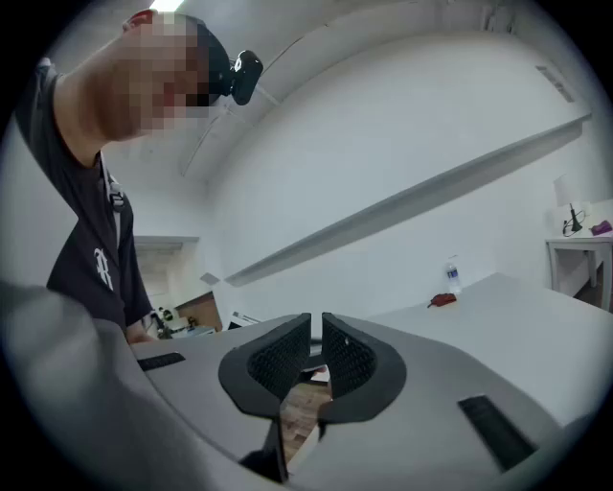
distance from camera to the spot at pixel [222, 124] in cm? 107.7 centimetres.
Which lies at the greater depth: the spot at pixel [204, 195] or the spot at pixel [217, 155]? The spot at pixel [204, 195].
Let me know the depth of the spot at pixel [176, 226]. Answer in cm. 130.9 centimetres.
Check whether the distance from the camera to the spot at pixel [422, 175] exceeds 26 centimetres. Yes.
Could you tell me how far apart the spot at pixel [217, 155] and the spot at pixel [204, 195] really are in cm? 57.0 centimetres.
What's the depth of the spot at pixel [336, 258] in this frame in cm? 102.5 centimetres.
